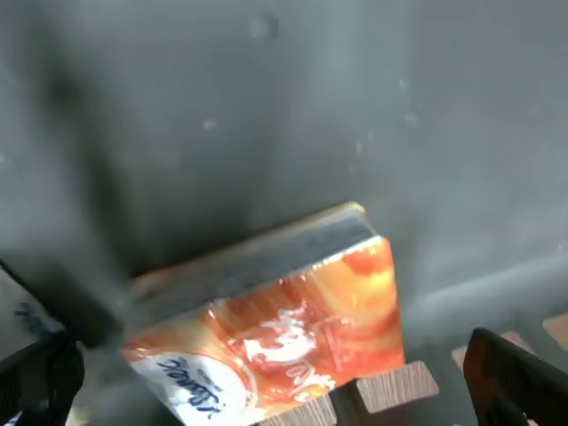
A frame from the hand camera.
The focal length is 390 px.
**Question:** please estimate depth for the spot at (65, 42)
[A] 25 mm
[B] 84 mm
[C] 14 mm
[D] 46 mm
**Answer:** B

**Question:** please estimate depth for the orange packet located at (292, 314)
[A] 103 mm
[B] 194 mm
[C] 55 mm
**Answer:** A

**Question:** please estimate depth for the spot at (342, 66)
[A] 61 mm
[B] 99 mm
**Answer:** B

